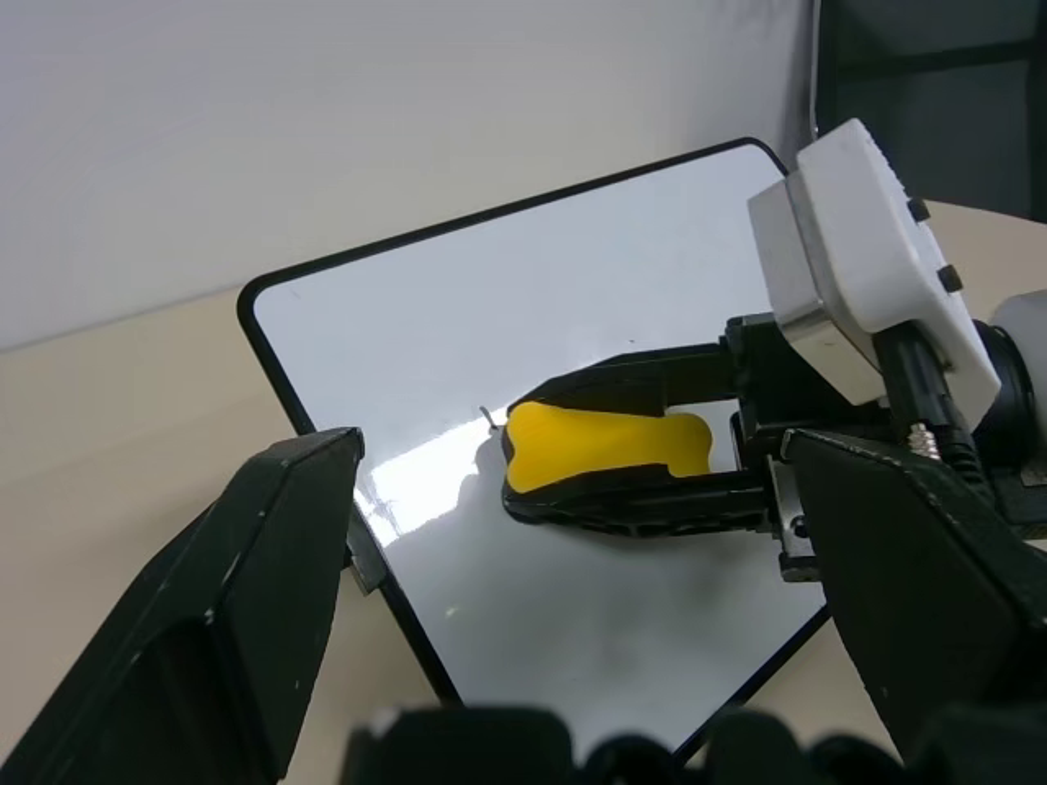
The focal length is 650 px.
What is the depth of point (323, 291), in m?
0.208
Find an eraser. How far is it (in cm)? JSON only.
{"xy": [599, 452], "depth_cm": 20.0}
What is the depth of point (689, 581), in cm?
21.2
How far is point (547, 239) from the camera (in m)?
0.250
